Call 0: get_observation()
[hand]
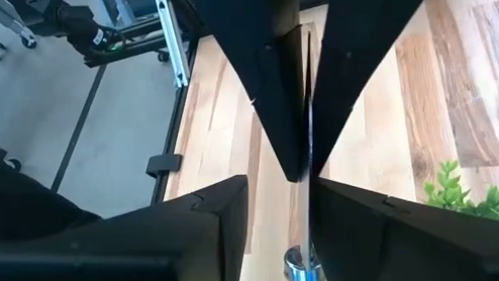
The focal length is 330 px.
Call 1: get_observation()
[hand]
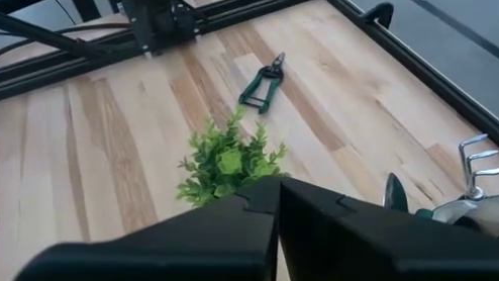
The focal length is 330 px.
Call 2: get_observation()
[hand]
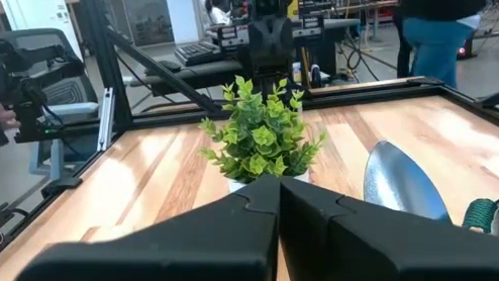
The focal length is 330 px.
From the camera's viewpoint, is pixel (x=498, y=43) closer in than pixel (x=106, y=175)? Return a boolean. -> False
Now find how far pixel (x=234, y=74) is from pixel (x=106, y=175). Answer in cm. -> 60cm or so.
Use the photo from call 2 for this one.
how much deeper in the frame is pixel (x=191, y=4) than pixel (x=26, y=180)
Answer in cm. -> About 194cm.
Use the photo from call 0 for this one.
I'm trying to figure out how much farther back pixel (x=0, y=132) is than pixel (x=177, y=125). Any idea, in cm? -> Something like 195cm.
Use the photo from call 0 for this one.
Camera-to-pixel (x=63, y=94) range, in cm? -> I'd say 238cm.
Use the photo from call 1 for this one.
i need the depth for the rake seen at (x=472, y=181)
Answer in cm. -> Looks like 31cm.
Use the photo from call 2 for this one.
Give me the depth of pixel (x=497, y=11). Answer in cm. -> About 431cm from the camera.
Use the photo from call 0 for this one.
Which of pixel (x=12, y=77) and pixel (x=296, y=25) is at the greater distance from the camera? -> Pixel (x=12, y=77) is more distant.
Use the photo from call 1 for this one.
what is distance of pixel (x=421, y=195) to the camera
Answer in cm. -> 45cm or so.
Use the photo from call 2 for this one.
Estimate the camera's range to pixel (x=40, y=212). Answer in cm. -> 48cm.
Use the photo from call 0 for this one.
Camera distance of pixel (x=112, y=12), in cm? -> Around 139cm.
